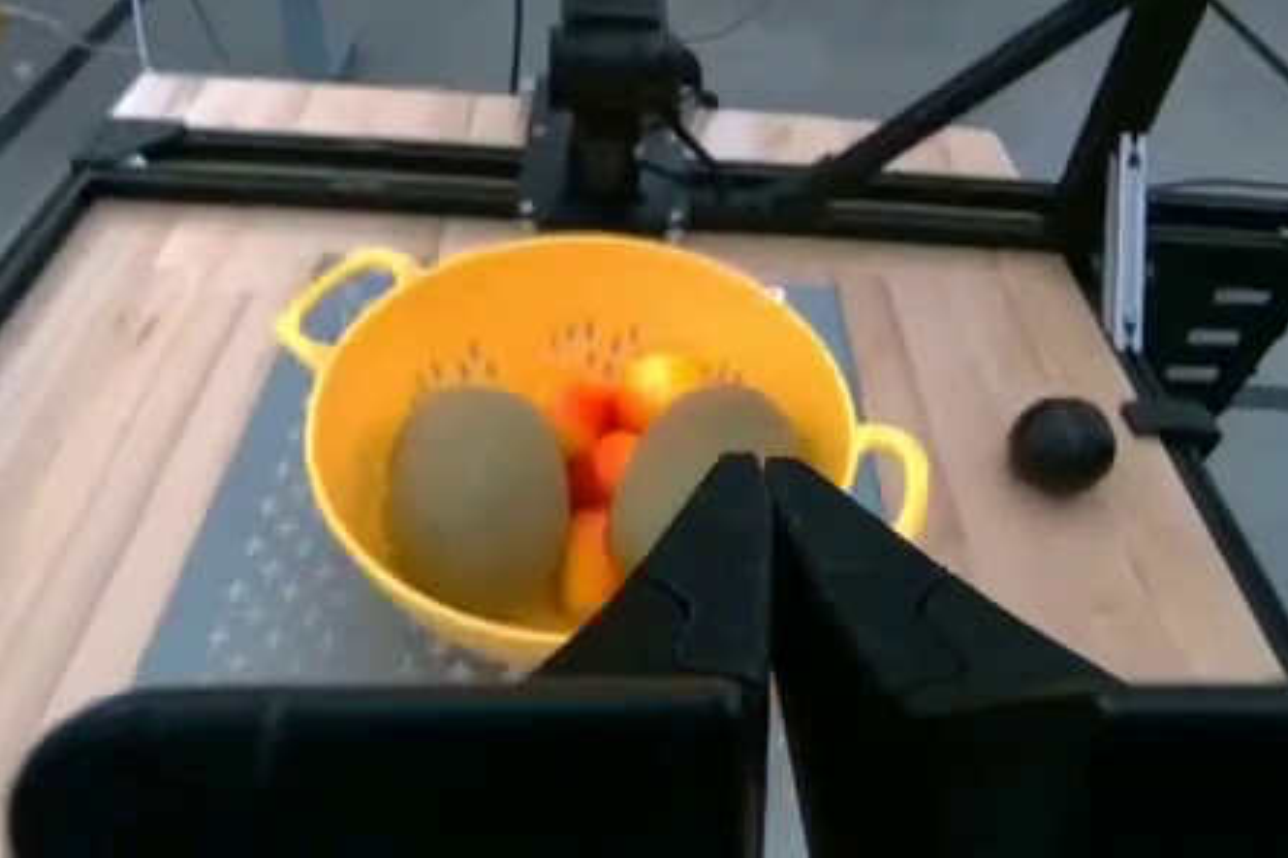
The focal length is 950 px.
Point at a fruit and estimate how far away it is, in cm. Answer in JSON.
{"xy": [475, 466], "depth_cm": 26.1}
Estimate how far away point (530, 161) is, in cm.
70.8
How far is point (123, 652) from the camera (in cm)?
42.7
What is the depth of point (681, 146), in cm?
73.8
